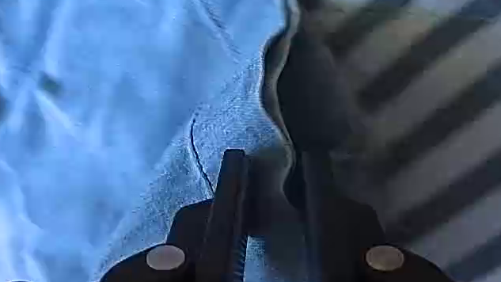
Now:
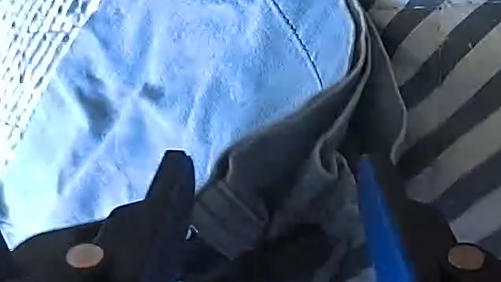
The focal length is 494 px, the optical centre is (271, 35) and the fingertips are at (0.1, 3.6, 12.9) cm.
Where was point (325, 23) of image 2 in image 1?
[257, 22]
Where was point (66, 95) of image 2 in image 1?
out of view
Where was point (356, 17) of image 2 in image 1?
[292, 17]
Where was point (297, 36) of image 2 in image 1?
[224, 34]
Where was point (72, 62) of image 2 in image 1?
out of view
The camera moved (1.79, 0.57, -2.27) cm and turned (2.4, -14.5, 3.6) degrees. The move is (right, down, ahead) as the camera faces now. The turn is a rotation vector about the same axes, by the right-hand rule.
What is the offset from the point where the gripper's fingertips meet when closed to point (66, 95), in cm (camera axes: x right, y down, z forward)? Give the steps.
In image 1: out of view, so can't triangulate
Depth by eye ~ 32.6 cm
Right of the camera ~ -14.5 cm
Down from the camera ~ 4.2 cm
Offset = (right, down, depth) - fingertips = (-14.5, 4.2, 32.6) - (0.1, 3.6, 12.9) = (-14.6, 0.6, 19.7) cm
Between the fingers? no
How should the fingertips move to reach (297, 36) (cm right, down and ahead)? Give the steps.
In image 1: (224, 34)
Lens distortion: small
Corrected for the turn = (224, 34) rotated by (-2.4, 14.5, -3.6) degrees = (350, 54)
Shift in x = 350 - 297 = 53 px
Pixels from centre = 350 - 271 = 79 px
Depth = (focal length * move right - pixels from centre * move ahead) / shift = (494 * 1.79 - 79 * (-2.27)) / 53 = (884.26 - (-179.33)) / 53 = 1063.59 / 53 = 20.1 cm
Right of the camera = (x - centre x) * depth / focal length = (297 - 271) * 20.1 / 494 = 1.1 cm
Down from the camera = (y - centre y) * depth / focal length = (36 - 35) * 20.1 / 494 = 0.0 cm
Offset = (right, down, depth) - fingertips = (1.1, 0.0, 20.1) - (0.1, 3.6, 12.9) = (1.0, -3.6, 7.2) cm
Between the fingers? no
